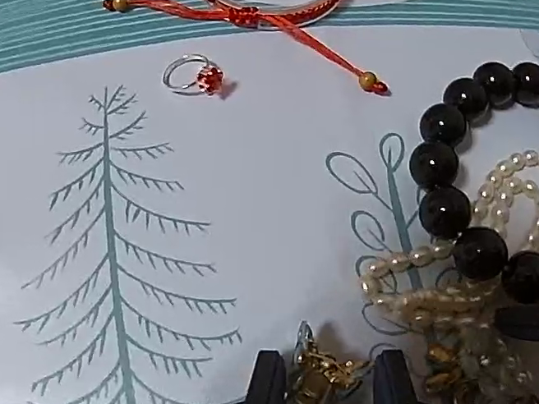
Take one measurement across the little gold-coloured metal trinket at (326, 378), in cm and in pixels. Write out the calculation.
Real size ≈ 1.8 cm
Edge pixels: (293, 358), (351, 394)
Size in pixels = √((351 − 293)² + (394 − 358)²) = 68 px
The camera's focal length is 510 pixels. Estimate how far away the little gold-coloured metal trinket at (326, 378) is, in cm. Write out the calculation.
Distance = focal length × real size ÷ size in pixels = 510 × 1.8 ÷ 68 = 13.5 cm
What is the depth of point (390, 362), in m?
0.115
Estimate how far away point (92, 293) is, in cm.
13.0
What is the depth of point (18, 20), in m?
0.160
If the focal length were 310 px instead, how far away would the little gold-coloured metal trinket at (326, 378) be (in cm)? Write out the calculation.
Distance = focal length × real size ÷ size in pixels = 310 × 1.8 ÷ 68 = 8.2 cm
